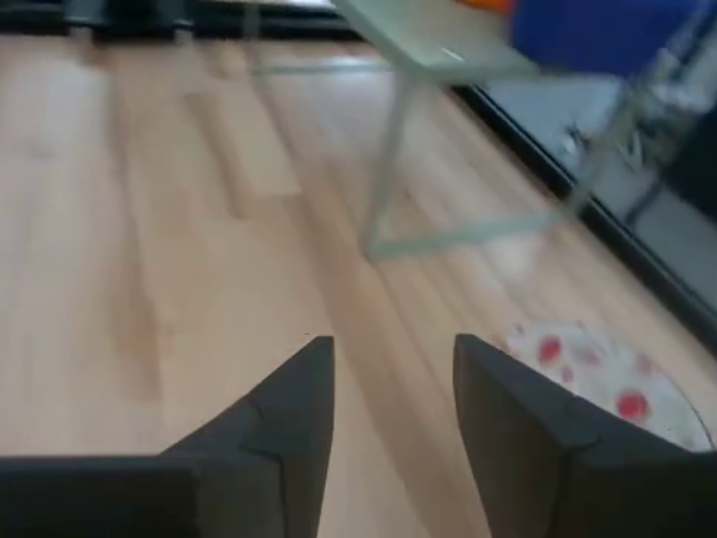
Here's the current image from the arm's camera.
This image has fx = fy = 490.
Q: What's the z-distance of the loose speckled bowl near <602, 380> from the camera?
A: 11.4 inches
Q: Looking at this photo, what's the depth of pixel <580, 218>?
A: 18.4 inches
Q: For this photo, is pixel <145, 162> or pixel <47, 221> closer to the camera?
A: Pixel <47, 221>
